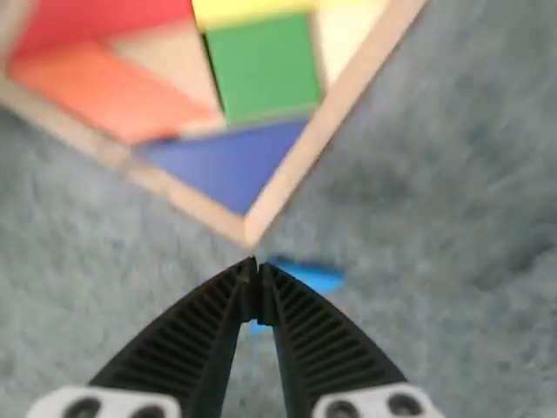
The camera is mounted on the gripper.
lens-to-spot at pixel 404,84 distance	15 cm
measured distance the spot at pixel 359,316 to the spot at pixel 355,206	5 cm
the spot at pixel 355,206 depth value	16 cm
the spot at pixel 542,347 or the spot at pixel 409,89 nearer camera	the spot at pixel 409,89
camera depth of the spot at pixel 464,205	16 cm
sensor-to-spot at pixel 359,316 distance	18 cm
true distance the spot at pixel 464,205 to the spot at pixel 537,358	8 cm
